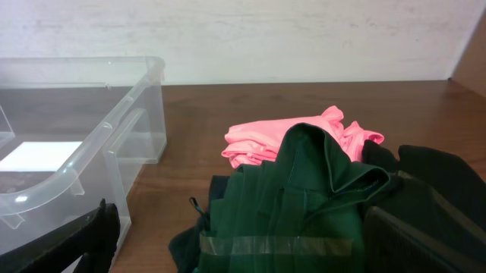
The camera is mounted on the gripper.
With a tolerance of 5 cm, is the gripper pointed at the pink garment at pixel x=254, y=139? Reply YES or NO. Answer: NO
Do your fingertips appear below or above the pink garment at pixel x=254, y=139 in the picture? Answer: below
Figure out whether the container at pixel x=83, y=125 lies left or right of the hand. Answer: left
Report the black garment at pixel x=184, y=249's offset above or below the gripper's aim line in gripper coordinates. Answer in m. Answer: down by 0.14
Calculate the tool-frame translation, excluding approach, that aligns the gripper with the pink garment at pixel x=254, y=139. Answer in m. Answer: right by 0.02, down by 0.08
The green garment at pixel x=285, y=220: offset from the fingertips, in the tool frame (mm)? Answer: right by 33, down by 63, forward by 69
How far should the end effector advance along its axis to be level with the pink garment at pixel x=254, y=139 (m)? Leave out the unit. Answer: 0.25
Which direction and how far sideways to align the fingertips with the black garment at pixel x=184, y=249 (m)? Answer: left by 0.06
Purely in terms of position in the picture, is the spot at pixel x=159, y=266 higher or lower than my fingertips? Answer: lower
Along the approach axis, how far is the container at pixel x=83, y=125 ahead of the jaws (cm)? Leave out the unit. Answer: 31
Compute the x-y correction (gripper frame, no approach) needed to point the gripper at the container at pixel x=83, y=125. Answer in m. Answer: left by 0.27, down by 0.08
